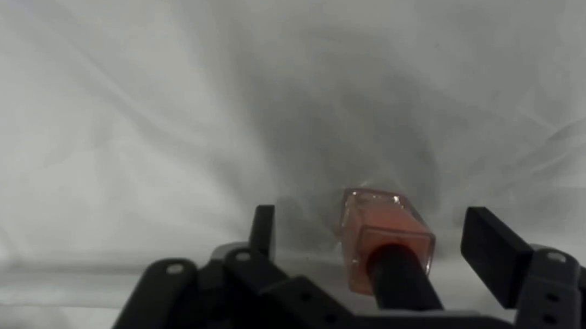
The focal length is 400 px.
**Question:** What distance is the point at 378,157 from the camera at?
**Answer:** around 0.172 metres

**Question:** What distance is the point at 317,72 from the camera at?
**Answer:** around 0.164 metres

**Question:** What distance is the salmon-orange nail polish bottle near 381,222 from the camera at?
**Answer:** around 0.143 metres

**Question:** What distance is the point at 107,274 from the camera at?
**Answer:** around 0.192 metres

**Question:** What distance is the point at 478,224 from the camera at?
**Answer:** around 0.148 metres

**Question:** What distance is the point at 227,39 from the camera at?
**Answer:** around 0.163 metres

